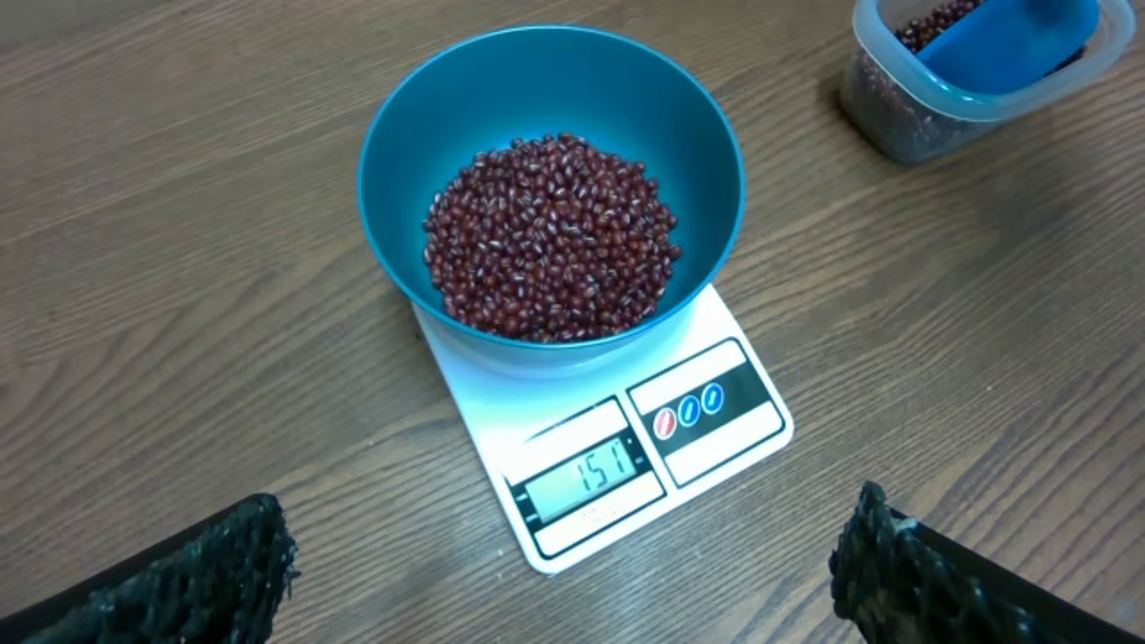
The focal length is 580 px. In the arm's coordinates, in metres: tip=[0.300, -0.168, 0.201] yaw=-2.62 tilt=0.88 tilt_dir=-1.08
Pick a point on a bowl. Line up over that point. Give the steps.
Bowl: at (534, 81)
Where the gripper would land: (553, 566)
Offset right in the picture ~ -0.016 m
Offset up in the picture ~ 0.231 m
Picture right, in the arm's axes = (cos(yaw), sin(yaw)) = (cos(-2.62), sin(-2.62)) = (-0.867, -0.498)
Picture up, in the arm's axes = (-sin(yaw), cos(yaw)) = (0.498, -0.867)
Move = offset right * picture right + offset up * picture up = -0.016 * (-0.867, -0.498) + 0.231 * (0.498, -0.867) = (0.129, -0.192) m
Goal = tip + move = (0.300, -0.168) + (0.129, -0.192) = (0.429, -0.360) m
Distance to move = sqrt(0.129**2 + (-0.192)**2) = 0.231 m
Lined up before the move (within 0.02 m)? 0.231 >= 0.02, so no
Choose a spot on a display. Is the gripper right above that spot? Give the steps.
Display: at (602, 467)
Where the gripper would land: (553, 566)
Offset right in the picture ~ 0.023 m
Offset up in the picture ~ 0.046 m
Picture right, in the arm's axes = (cos(yaw), sin(yaw)) = (cos(-2.62), sin(-2.62)) = (-0.867, -0.498)
Picture up, in the arm's axes = (-sin(yaw), cos(yaw)) = (0.498, -0.867)
Move = offset right * picture right + offset up * picture up = 0.023 * (-0.867, -0.498) + 0.046 * (0.498, -0.867) = (0.003, -0.051) m
Goal = tip + move = (0.300, -0.168) + (0.003, -0.051) = (0.303, -0.219) m
Distance to move = sqrt(0.003**2 + (-0.051)**2) = 0.051 m
Lined up (within 0.02 m)? 0.051 >= 0.02, so no
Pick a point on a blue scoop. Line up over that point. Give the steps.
Blue scoop: at (1015, 36)
Where the gripper would land: (553, 566)
Offset right in the picture ~ 0.260 m
Offset up in the picture ~ 0.282 m
Picture right, in the arm's axes = (cos(yaw), sin(yaw)) = (cos(-2.62), sin(-2.62)) = (-0.867, -0.498)
Picture up, in the arm's axes = (-sin(yaw), cos(yaw)) = (0.498, -0.867)
Move = offset right * picture right + offset up * picture up = 0.260 * (-0.867, -0.498) + 0.282 * (0.498, -0.867) = (-0.085, -0.374) m
Goal = tip + move = (0.300, -0.168) + (-0.085, -0.374) = (0.215, -0.542) m
Distance to move = sqrt((-0.085)**2 + (-0.374)**2) = 0.384 m
Lined up before the move (within 0.02 m)? 0.384 >= 0.02, so no
